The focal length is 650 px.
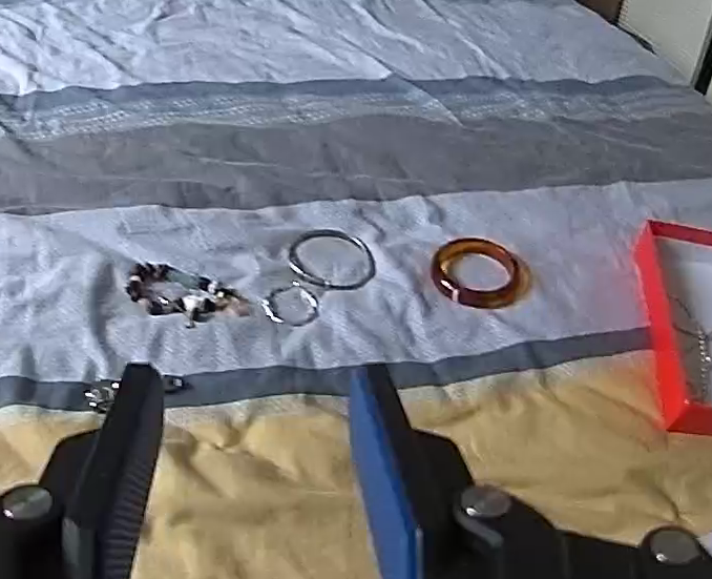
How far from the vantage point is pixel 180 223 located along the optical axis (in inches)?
20.52

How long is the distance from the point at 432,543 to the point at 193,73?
751 mm

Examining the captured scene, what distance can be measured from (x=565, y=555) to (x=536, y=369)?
0.408 meters

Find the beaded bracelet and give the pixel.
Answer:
(185, 295)

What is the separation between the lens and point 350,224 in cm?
55.9

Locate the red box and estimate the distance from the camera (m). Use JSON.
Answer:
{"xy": [661, 312], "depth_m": 0.492}

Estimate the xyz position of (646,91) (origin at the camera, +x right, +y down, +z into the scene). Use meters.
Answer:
(0.445, -0.278, 0.868)

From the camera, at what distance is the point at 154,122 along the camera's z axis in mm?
638

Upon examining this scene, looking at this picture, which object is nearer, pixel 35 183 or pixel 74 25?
pixel 35 183

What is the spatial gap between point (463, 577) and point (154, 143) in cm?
60.3

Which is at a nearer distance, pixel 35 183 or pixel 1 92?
pixel 35 183

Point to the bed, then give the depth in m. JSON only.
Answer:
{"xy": [162, 94], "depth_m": 0.688}

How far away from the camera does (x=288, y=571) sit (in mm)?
329

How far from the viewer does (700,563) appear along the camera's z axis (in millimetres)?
74

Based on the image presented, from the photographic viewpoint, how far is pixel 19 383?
38.5 centimetres

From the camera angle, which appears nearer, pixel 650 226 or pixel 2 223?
pixel 2 223

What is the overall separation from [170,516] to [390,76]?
61.4 cm

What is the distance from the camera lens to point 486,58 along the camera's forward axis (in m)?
0.870

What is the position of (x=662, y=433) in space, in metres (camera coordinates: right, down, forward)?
(0.232, 0.112, 0.440)

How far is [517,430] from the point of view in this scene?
0.428 m
